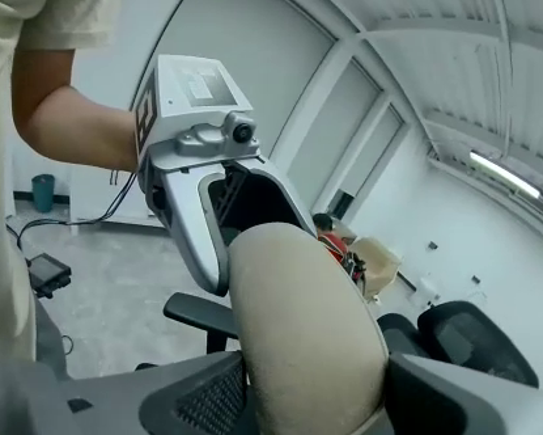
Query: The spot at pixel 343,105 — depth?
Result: The depth is 250.1 centimeters.
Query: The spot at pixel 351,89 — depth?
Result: The depth is 241.3 centimeters.
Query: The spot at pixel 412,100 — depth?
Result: The depth is 236.0 centimeters.
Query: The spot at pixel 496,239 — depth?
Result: The depth is 216.2 centimeters.
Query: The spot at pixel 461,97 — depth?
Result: The depth is 171.7 centimeters.
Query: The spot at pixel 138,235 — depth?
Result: The depth is 171.5 centimeters.
